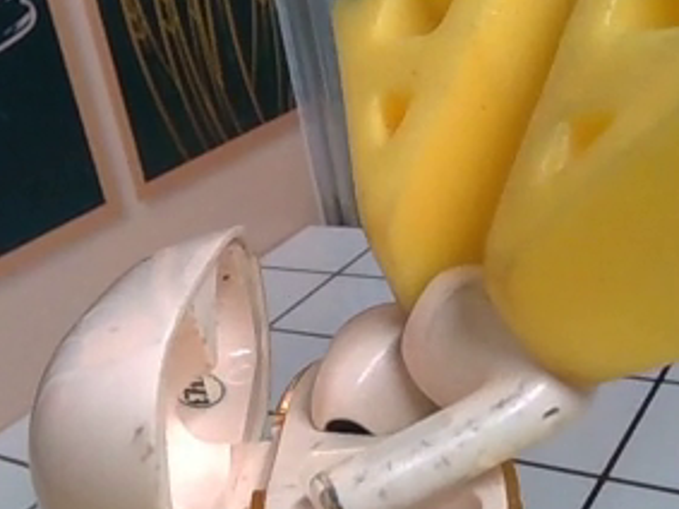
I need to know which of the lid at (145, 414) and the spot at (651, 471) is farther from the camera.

the spot at (651, 471)

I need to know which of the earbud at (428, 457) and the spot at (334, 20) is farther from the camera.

the spot at (334, 20)

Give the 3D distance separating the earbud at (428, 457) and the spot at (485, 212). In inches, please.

1.1 in

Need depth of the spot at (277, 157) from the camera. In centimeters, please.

89.0 cm

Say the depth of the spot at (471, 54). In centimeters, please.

8.9 cm

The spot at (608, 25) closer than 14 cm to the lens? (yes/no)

yes

